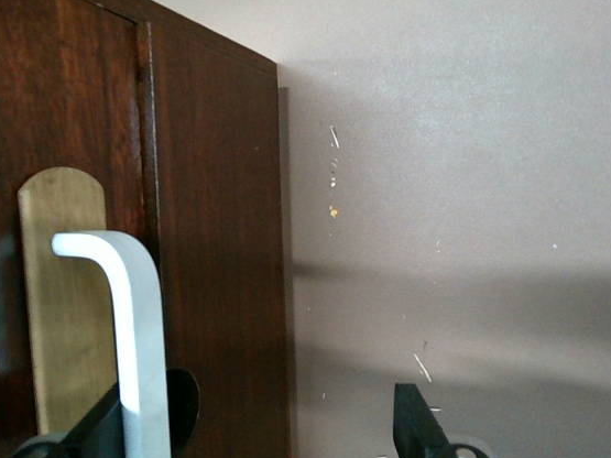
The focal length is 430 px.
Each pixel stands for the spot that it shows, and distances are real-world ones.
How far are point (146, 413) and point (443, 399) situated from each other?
0.559ft

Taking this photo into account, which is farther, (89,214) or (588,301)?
(588,301)

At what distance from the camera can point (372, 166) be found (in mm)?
243

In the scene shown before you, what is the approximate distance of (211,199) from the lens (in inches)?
7.87

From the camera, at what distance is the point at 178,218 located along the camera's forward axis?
0.179 m

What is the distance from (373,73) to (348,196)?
7.0cm

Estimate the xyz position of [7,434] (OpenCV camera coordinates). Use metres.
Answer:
(-0.090, 0.062, 0.125)

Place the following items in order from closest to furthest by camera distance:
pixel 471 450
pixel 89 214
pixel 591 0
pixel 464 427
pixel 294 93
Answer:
pixel 471 450, pixel 89 214, pixel 591 0, pixel 464 427, pixel 294 93

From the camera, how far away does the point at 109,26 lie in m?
0.151

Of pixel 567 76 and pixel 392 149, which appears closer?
pixel 567 76

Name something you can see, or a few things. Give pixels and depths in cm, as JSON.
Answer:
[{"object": "white handle", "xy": [138, 347], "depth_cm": 12.4}]

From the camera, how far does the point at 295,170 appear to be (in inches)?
10.43

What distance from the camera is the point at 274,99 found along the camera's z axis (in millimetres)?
256

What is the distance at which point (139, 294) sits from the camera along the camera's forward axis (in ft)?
0.404

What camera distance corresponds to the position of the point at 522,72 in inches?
8.07

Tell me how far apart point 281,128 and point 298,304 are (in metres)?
0.112

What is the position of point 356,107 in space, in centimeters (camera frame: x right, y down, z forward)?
(2.9, -6.9, 24.4)

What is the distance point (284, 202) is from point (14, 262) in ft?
0.543
